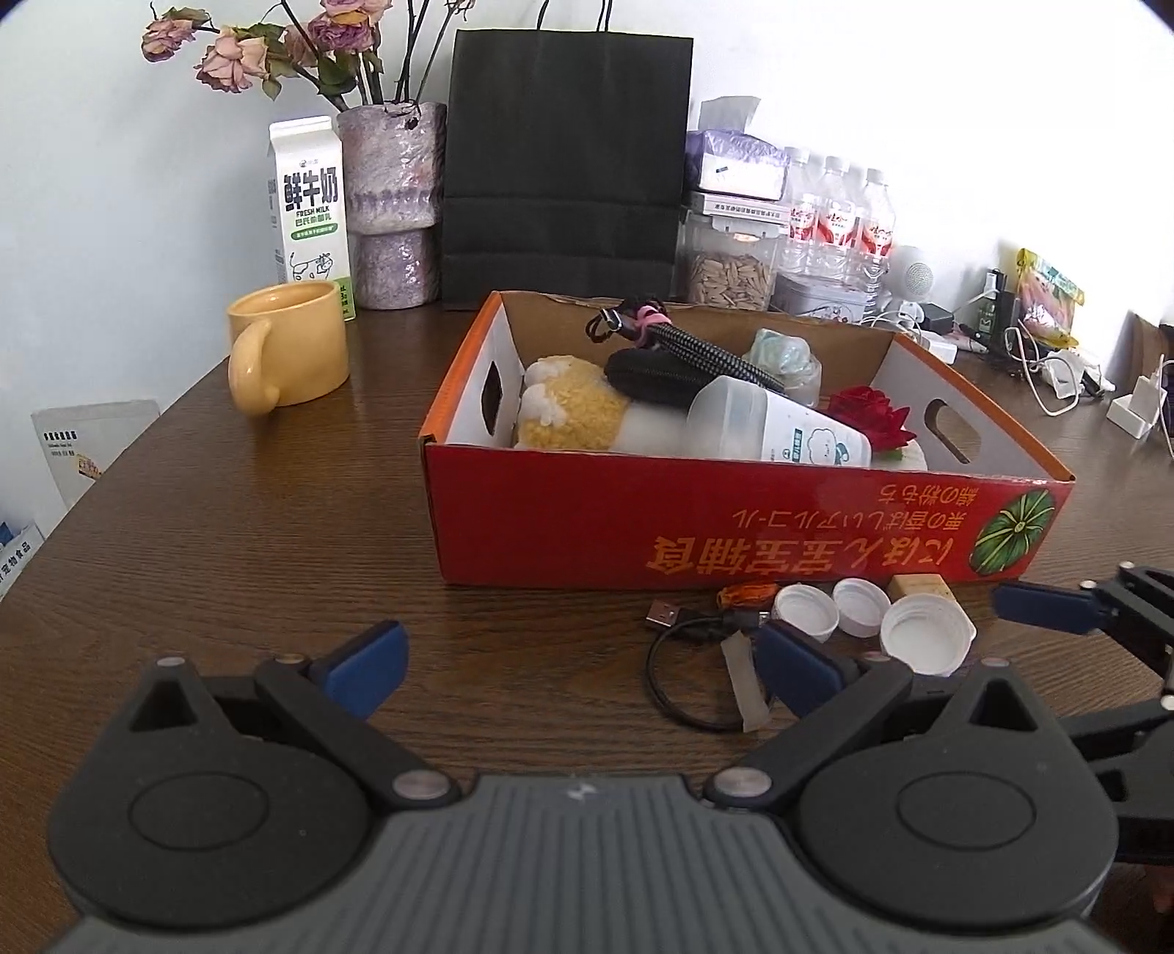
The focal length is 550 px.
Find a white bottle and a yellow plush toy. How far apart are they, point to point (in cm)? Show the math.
White bottle: pixel (786, 433), depth: about 22.2 cm
Yellow plush toy: pixel (571, 402), depth: about 26.0 cm
Difference in the image plane: about 9.4 cm
Depth difference = 26.0 - 22.2 = 3.8 cm
Distance = sqrt(difference in the image plane^2 + depth difference^2) = sqrt(9.4^2 + 3.8^2) = 10.1 cm
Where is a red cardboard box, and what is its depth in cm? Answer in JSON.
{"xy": [735, 536], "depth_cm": 21.5}
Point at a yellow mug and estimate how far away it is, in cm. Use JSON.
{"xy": [285, 351], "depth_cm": 34.7}
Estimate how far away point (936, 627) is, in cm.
20.1
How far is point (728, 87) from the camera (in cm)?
53.6
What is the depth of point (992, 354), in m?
0.66
